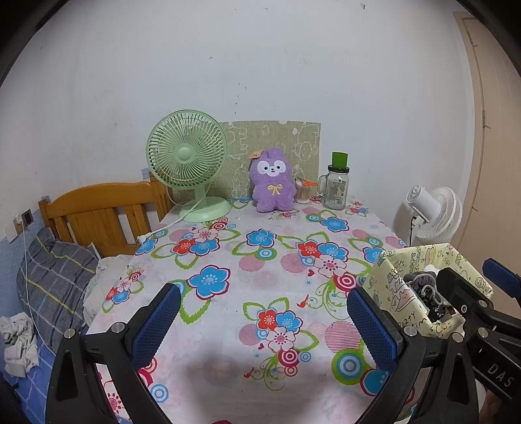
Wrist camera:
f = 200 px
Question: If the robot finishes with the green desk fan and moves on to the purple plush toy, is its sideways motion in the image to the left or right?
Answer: right

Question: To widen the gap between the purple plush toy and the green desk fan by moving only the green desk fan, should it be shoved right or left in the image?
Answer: left

